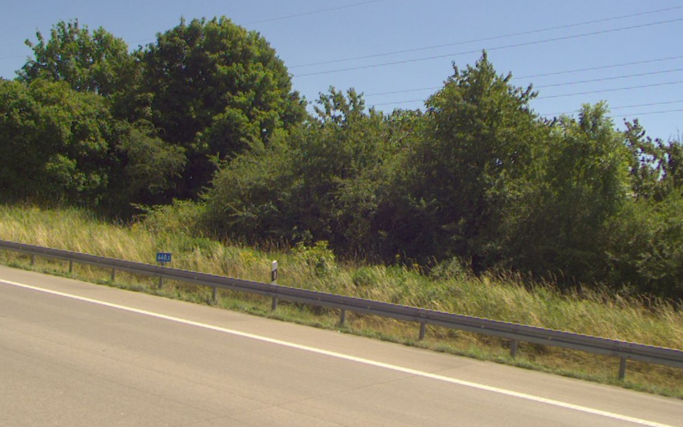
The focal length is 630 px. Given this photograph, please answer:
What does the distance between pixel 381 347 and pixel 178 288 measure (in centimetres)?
1008

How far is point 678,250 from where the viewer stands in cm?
1788

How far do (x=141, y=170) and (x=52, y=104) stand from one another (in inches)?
272

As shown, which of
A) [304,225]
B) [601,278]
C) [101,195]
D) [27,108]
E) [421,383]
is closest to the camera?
[421,383]

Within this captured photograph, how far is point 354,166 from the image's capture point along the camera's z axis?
26.2 meters

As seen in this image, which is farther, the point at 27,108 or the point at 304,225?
the point at 27,108

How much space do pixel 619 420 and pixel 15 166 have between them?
36.4m

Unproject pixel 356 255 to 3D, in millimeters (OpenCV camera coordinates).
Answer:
(587, 1566, 24388)

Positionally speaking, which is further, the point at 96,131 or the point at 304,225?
the point at 96,131

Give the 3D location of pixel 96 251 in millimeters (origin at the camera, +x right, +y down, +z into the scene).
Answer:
(-9170, 1380, 23491)

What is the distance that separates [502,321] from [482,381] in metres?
6.35

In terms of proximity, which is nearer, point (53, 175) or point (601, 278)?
point (601, 278)

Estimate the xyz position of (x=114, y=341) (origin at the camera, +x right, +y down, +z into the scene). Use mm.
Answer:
(-3217, 1738, 8817)

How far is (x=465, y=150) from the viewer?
24465mm

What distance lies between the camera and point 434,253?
22345 mm

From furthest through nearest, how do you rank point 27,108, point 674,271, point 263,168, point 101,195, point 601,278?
point 101,195 → point 27,108 → point 263,168 → point 601,278 → point 674,271

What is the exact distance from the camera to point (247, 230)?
26.8 m

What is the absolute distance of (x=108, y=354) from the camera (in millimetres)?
7762

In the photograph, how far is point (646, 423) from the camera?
7.94 m

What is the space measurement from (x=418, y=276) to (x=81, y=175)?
26.4m

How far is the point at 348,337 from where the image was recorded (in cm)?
1323

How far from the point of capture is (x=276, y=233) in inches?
949

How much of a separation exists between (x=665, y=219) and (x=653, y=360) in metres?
9.99
